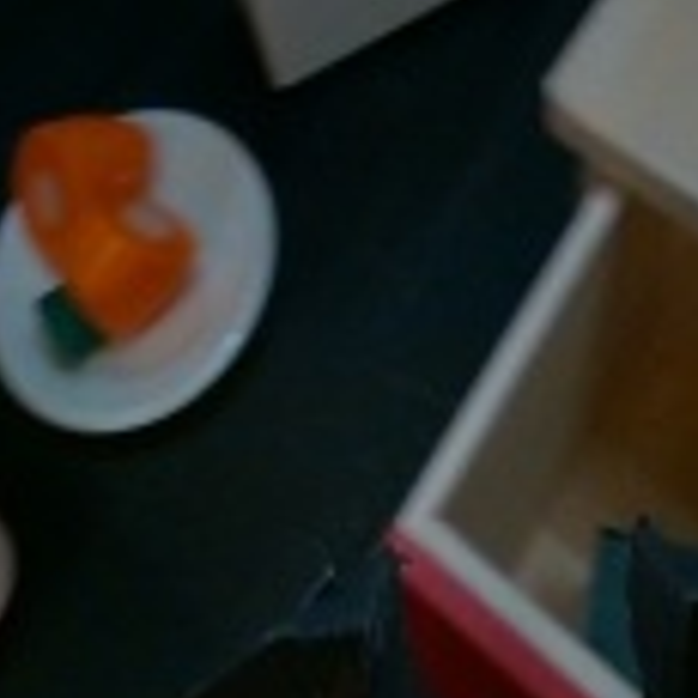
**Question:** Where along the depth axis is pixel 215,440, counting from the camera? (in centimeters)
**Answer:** 32.1 cm

